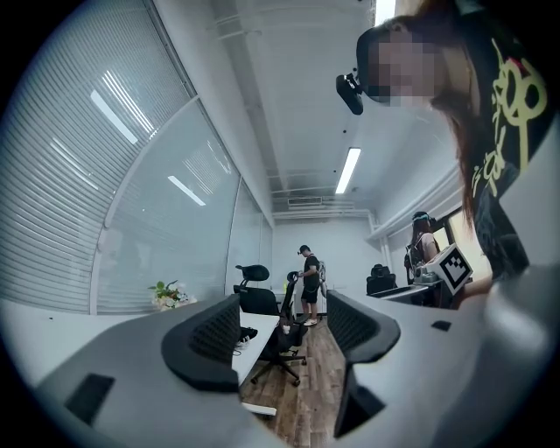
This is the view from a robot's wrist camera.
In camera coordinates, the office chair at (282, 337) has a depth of 0.931 m.
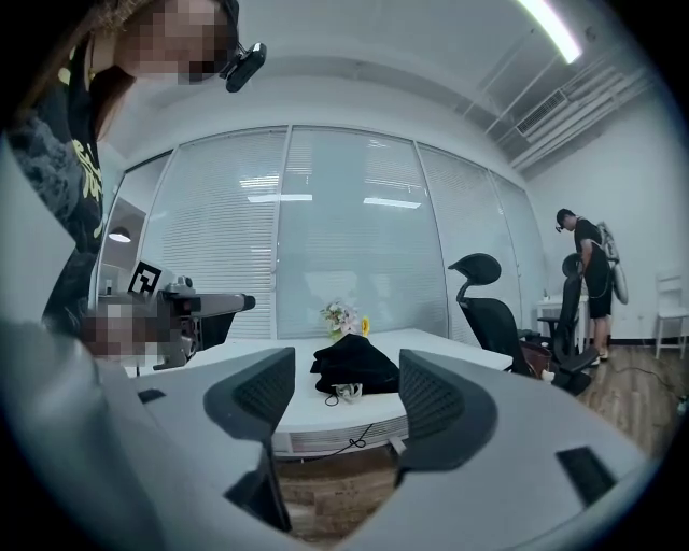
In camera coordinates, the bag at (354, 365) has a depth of 0.343 m.
